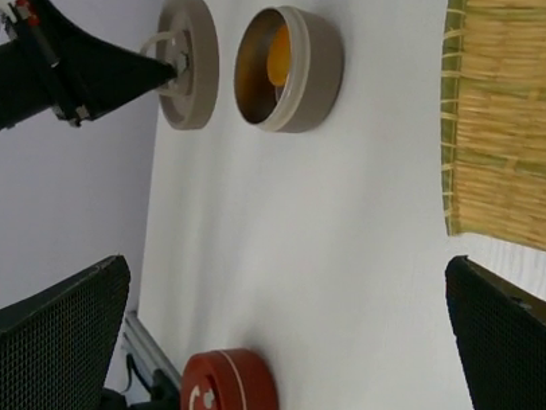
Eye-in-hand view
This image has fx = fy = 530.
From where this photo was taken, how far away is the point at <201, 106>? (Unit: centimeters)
43.6 cm
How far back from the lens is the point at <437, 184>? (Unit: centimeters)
36.8 cm
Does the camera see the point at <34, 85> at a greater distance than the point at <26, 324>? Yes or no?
yes
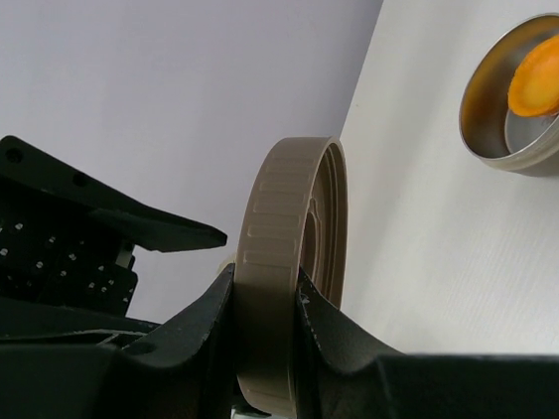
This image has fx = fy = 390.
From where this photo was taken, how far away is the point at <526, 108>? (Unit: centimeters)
30.7 cm
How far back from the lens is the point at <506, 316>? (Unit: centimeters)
31.9 cm
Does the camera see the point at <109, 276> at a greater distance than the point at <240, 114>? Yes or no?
no
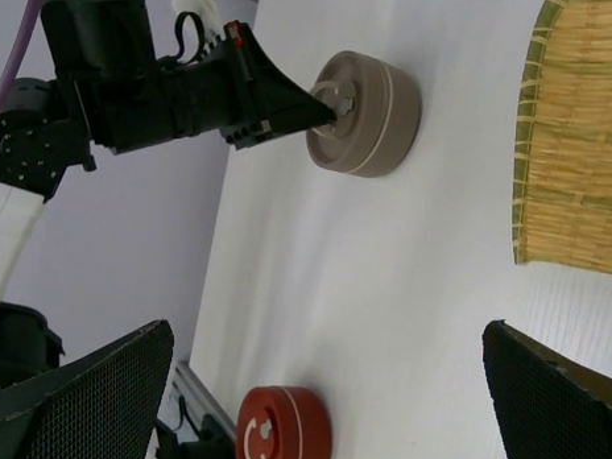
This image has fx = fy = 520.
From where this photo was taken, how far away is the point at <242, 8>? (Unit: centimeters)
99.0 cm
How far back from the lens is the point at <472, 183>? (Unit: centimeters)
42.6 cm
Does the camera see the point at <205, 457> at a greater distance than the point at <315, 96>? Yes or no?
yes
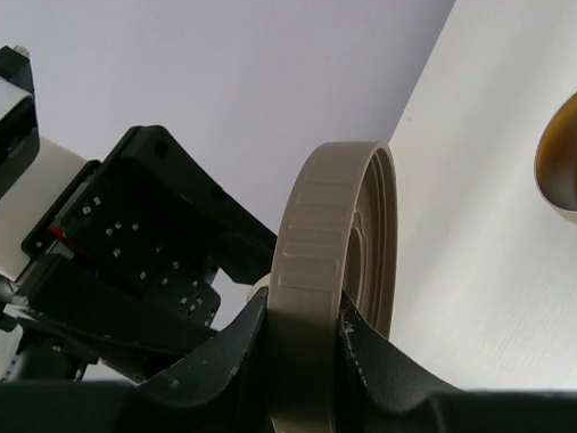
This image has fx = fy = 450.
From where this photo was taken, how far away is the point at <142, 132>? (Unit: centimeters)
19.9 cm
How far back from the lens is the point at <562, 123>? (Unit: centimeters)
34.7 cm
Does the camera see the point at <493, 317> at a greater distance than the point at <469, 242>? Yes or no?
no
